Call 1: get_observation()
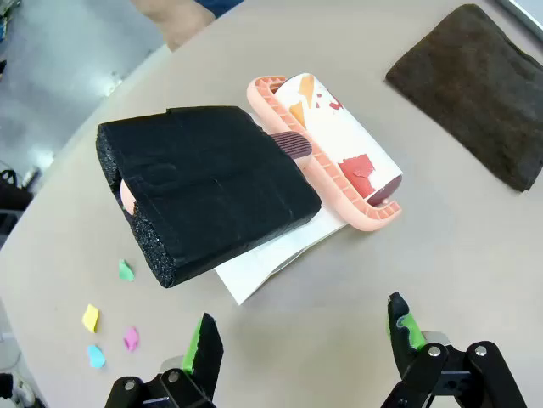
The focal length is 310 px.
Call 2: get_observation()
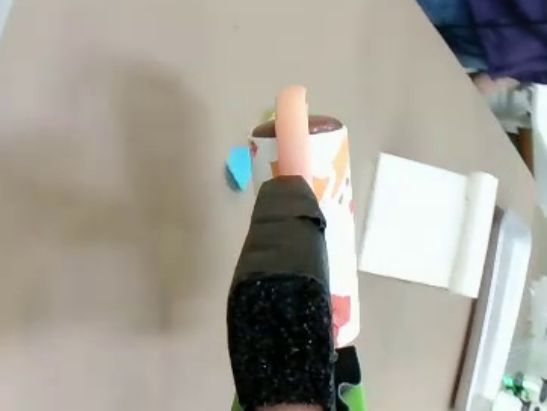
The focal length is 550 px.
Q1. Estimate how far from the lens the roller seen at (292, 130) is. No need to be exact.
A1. 7 inches

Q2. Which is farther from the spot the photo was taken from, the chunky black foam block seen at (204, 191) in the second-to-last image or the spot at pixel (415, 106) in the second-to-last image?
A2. the spot at pixel (415, 106) in the second-to-last image

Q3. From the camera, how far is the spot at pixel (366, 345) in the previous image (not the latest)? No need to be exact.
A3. 9 inches

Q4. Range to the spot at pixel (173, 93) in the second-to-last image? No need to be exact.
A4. 12 inches

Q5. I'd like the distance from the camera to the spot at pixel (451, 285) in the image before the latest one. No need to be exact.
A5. 8 inches

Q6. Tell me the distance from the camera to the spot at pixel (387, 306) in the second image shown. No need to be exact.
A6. 20 inches

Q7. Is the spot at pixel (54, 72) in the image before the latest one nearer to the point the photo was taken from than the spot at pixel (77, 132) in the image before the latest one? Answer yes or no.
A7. yes

